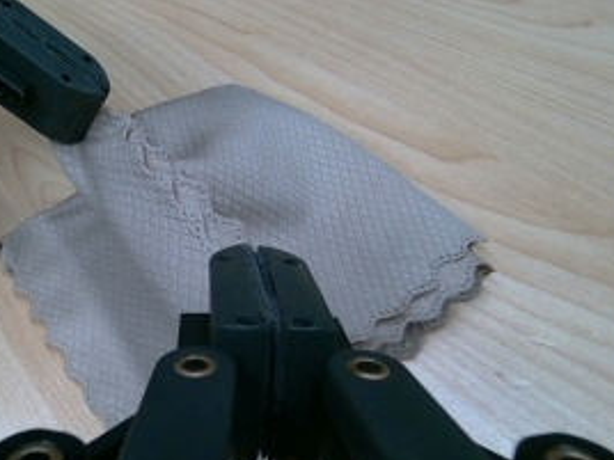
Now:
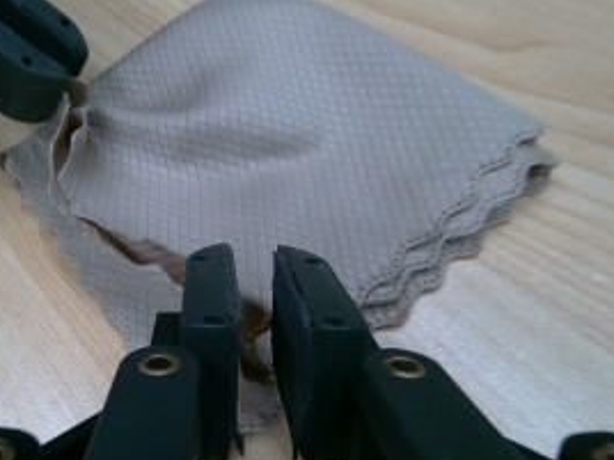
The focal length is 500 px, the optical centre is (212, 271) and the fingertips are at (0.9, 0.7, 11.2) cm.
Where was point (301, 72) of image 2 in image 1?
[287, 151]
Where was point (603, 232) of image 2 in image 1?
[525, 338]
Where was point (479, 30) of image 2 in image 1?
[427, 140]
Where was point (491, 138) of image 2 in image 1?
[446, 235]
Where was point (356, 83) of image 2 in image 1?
[333, 174]
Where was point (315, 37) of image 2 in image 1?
[300, 128]
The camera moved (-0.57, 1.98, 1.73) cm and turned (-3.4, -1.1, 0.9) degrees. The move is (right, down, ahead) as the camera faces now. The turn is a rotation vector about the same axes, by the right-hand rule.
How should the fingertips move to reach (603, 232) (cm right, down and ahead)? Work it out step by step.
In image 1: (525, 338)
Lens distortion: small
Without the rotation = (525, 338) rotated by (3.4, 1.1, -0.9) degrees = (537, 304)
Shift in y = 304 - 232 = 72 px
Pixels from centre = 304 - 271 = 33 px
Depth = (focal length · move down - pixels from centre · move ahead) / shift = (500 · 1.98 - 33 · 1.73) / 72 = (990 - 57.09) / 72 = 932.91 / 72 = 13.0 cm
Right of the camera = (x - centre x) · depth / focal length = (603 - 212) · 13.0 / 500 = 10.2 cm
Down from the camera = (y - centre y) · depth / focal length = (232 - 271) · 13.0 / 500 = -1.0 cm
From the fingertips = (right, down, depth) - fingertips = (10.2, -1.0, 13.0) - (0.9, 0.7, 11.2) = (9.3, -1.7, 1.8) cm
Would the fingertips close on that exact spot? no
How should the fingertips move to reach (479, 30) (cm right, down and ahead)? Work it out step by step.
In image 1: (427, 140)
Lens distortion: small
Without the rotation = (427, 140) rotated by (3.4, 1.1, -0.9) degrees = (440, 103)
Shift in y = 103 - 30 = 73 px
Pixels from centre = 103 - 271 = -168 px
Depth = (focal length · move down - pixels from centre · move ahead) / shift = (500 · 1.98 - (-168) · 1.73) / 73 = (990 - (-290.64)) / 73 = 1280.64 / 73 = 17.5 cm
Right of the camera ≈ 9.5 cm
Down from the camera ≈ -8.5 cm
From the fingertips = (right, down, depth) - fingertips = (9.5, -8.5, 17.5) - (0.9, 0.7, 11.2) = (8.6, -9.2, 6.3) cm
Would the fingertips close on that exact spot? no
